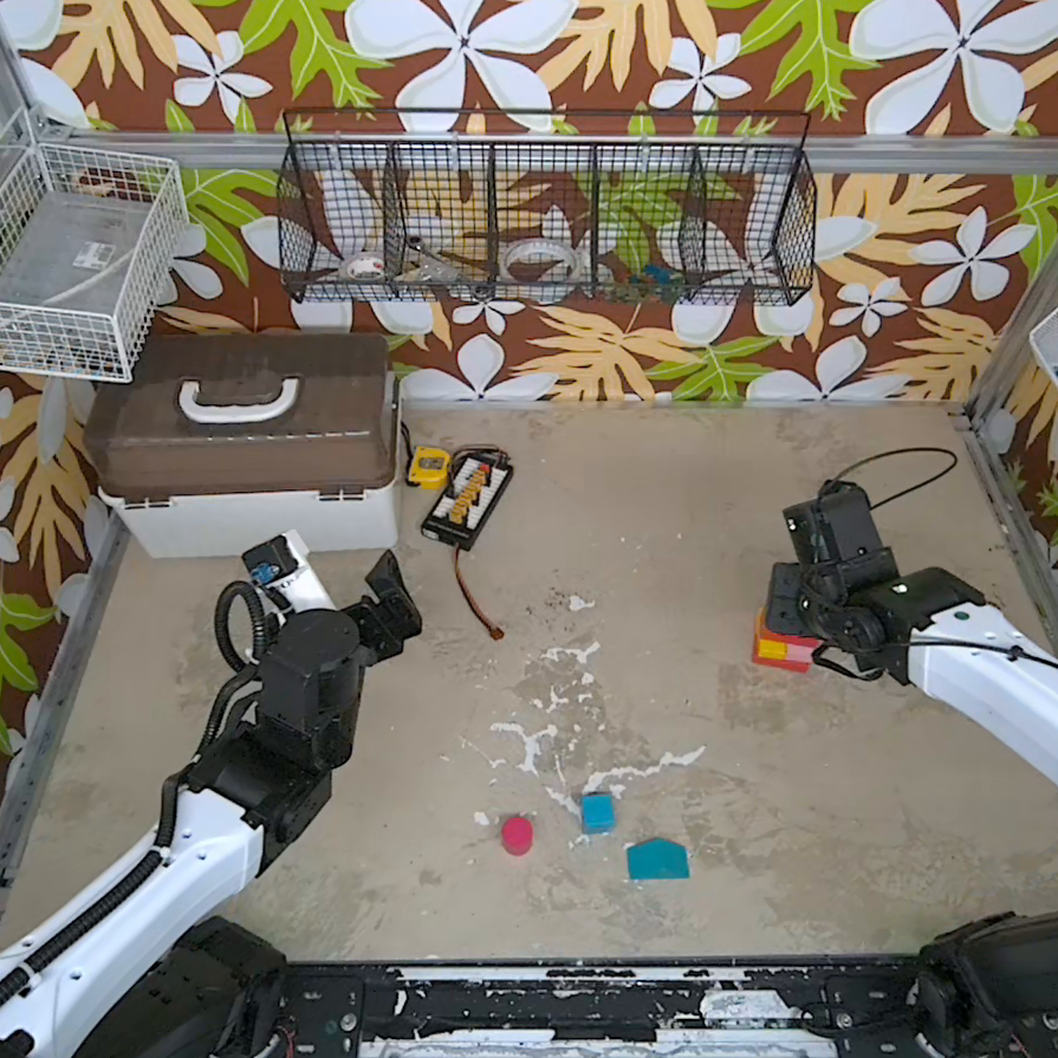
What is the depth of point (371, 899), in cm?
82.4
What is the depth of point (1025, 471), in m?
1.187
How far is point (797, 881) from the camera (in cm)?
83.6
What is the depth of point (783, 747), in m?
0.924
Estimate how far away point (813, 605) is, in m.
0.735
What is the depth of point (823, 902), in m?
0.828
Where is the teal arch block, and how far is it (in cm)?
(650, 859), 85.1 cm
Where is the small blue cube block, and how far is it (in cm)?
(601, 812), 86.9 cm
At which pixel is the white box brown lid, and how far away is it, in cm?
(315, 433), 89.0 cm
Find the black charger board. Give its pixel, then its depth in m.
(481, 474), 1.128 m
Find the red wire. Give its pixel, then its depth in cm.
(495, 630), 100.1 cm
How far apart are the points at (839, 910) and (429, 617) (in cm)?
52.0
